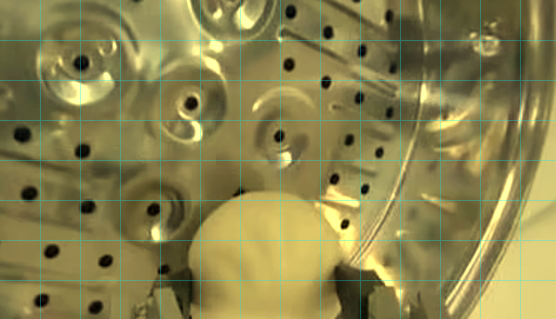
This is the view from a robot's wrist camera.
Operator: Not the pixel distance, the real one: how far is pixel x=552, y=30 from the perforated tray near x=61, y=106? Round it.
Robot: The segment joining pixel x=552, y=30 and the perforated tray near x=61, y=106 has a length of 0.22 metres.
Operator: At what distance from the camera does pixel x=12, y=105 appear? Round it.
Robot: Pixel x=12, y=105 lies at roughly 0.18 metres from the camera.
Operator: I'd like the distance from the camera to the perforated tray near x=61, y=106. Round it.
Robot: Looking through the camera, the perforated tray near x=61, y=106 is about 0.19 metres away.
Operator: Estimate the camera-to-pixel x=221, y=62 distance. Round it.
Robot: The distance from the camera to pixel x=221, y=62 is 0.22 metres.
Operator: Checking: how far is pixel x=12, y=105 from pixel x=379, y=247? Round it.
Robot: As the crow flies, pixel x=12, y=105 to pixel x=379, y=247 is 0.20 metres.
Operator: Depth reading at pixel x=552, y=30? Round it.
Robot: Looking through the camera, pixel x=552, y=30 is about 0.23 metres away.
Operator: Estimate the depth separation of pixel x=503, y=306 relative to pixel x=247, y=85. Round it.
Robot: Compared with pixel x=247, y=85, pixel x=503, y=306 is farther from the lens by 0.32 metres.
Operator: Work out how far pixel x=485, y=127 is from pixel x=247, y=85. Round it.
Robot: The distance separating pixel x=485, y=127 and pixel x=247, y=85 is roughly 0.12 metres.
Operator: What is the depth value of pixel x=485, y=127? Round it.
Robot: Pixel x=485, y=127 sits 0.26 metres from the camera.
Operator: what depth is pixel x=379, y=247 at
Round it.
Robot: The camera is separated from pixel x=379, y=247 by 0.28 metres.
